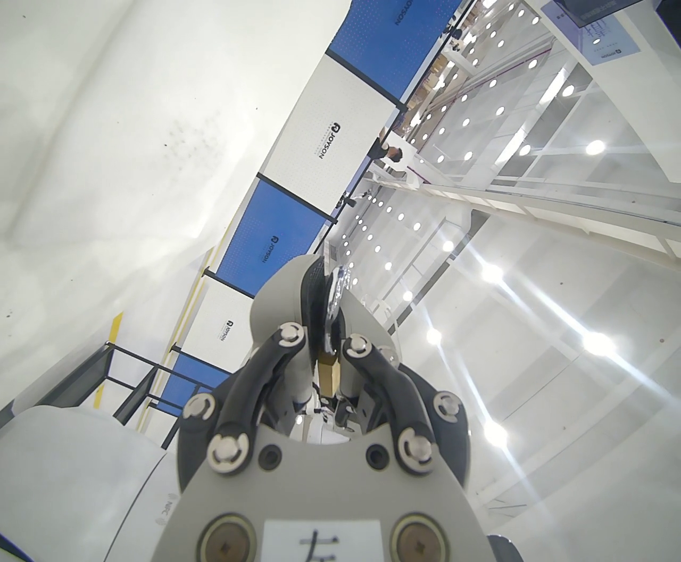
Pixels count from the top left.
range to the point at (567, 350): 5463 millimeters
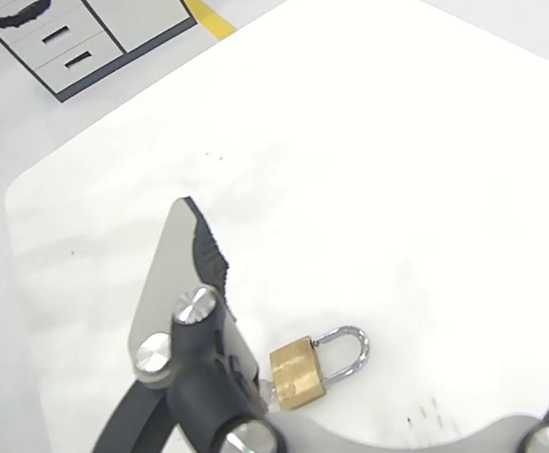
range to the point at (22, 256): 576 millimeters
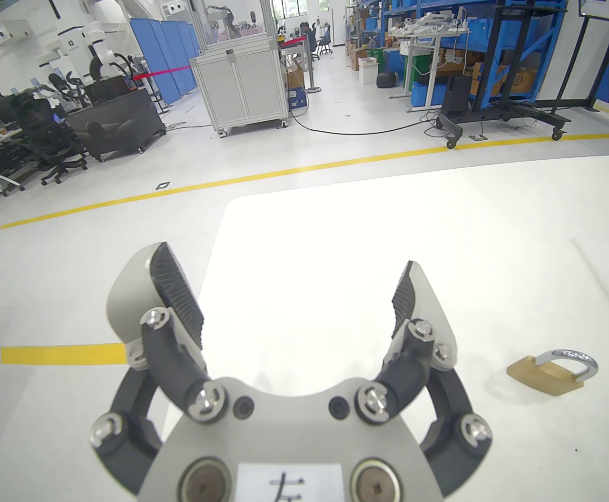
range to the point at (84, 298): 1379 millimeters
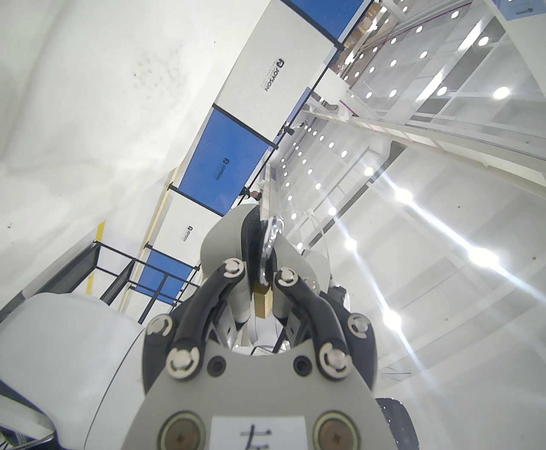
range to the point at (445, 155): 6148 millimeters
